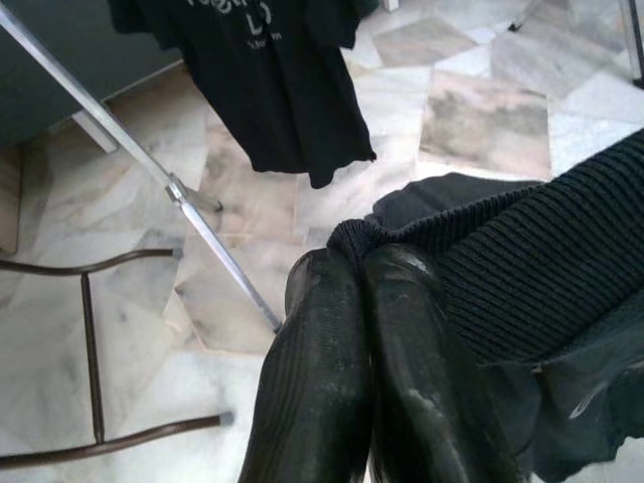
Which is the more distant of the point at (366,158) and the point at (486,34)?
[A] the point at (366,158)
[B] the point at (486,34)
B
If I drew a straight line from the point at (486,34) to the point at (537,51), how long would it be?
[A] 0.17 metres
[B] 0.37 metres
A
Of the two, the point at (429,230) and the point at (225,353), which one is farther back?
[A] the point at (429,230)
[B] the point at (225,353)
B
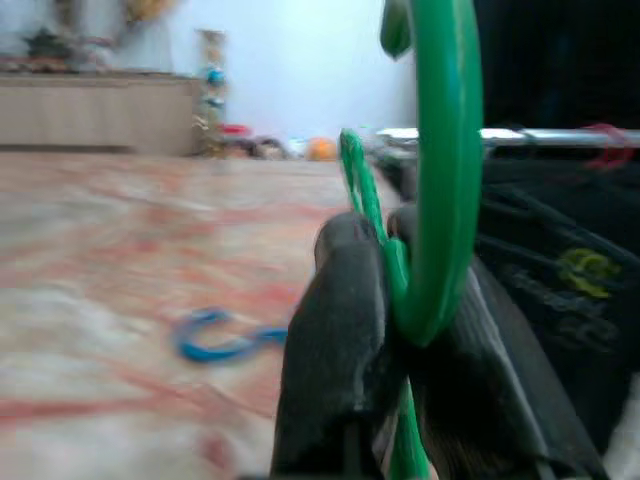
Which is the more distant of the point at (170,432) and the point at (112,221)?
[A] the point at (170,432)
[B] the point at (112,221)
B
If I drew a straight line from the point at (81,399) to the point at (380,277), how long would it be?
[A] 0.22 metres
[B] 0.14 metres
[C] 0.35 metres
A
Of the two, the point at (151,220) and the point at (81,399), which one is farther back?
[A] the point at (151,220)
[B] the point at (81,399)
A
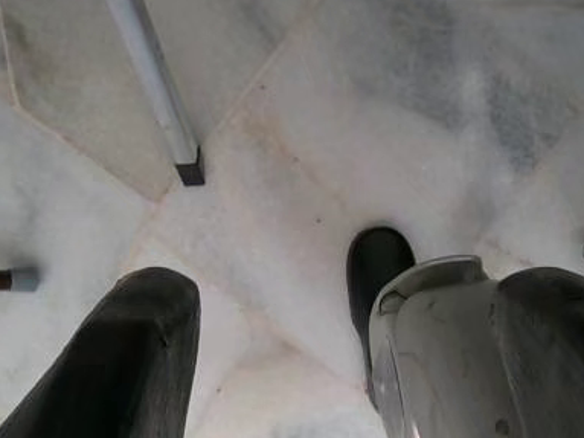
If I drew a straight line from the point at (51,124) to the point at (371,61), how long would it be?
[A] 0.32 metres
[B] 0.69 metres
A
